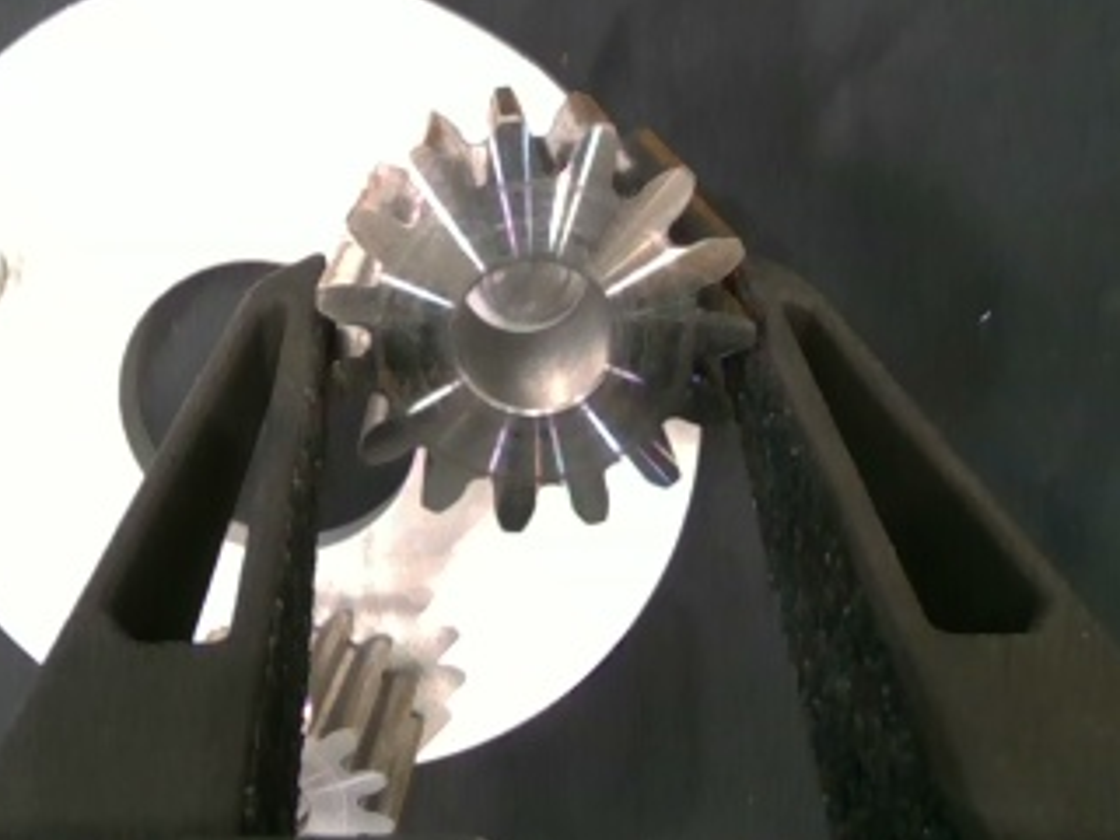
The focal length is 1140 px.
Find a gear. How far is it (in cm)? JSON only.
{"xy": [509, 288], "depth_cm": 10.6}
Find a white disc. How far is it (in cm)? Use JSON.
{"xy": [166, 138], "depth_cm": 17.0}
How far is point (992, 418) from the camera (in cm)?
17.1
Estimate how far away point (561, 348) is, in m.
0.107
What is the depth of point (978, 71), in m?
0.157
